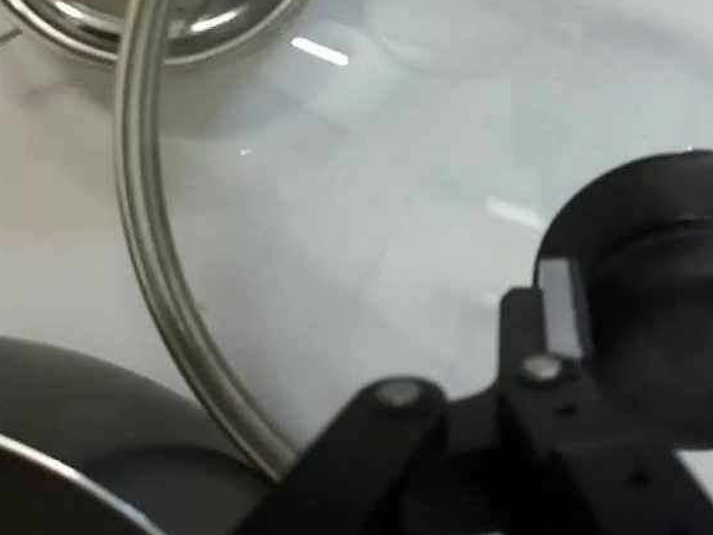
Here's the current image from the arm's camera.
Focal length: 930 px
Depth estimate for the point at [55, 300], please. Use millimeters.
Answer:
Roughly 308 millimeters from the viewpoint.
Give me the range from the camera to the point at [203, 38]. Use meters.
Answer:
About 0.272 meters.
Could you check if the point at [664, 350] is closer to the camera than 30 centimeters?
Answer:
Yes
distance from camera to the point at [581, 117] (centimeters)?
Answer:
28.9 centimeters or so.
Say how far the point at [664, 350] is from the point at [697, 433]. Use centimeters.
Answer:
About 1.6 centimeters.
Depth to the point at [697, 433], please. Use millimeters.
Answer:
About 156 millimeters from the camera.
